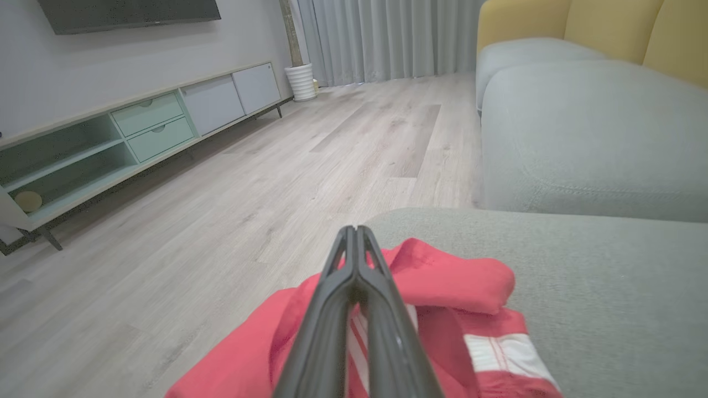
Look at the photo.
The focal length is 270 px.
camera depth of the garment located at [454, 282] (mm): 173
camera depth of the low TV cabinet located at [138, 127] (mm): 1464
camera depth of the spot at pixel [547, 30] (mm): 2003
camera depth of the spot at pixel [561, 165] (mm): 460
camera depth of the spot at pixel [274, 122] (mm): 2504
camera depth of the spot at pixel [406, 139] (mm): 1621
